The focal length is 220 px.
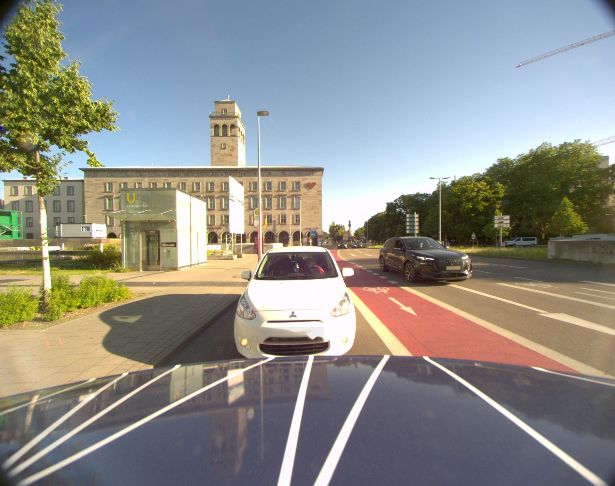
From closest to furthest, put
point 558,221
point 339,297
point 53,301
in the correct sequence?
point 339,297
point 53,301
point 558,221

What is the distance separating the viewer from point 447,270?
296 inches

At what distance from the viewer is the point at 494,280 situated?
8.42 m

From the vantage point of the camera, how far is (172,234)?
11419 mm

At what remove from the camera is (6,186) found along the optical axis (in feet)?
196

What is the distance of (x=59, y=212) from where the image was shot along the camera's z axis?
196ft

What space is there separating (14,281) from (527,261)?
82.9ft

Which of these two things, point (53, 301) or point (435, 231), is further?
point (435, 231)

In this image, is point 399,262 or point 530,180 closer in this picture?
point 399,262

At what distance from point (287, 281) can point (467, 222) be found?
63.3 metres

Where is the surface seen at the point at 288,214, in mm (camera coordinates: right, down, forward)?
(-4723, -7196, 56089)

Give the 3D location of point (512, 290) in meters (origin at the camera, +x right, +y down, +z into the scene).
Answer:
(6.37, 1.45, 6.76)

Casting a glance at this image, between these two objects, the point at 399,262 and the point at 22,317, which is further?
the point at 399,262

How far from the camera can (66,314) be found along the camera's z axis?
469 cm

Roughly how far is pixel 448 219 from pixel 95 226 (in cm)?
7633

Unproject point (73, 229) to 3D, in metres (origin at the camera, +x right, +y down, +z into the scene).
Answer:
(-46.53, -2.62, 45.24)

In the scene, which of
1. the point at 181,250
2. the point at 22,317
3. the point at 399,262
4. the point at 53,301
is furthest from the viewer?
the point at 181,250

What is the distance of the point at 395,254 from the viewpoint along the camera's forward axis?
9229mm

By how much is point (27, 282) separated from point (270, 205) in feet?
178

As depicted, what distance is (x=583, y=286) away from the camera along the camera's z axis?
6.76 m

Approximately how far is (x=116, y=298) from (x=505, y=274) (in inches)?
549

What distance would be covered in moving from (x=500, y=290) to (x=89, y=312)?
437 inches

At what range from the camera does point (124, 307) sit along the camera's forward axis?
573 cm
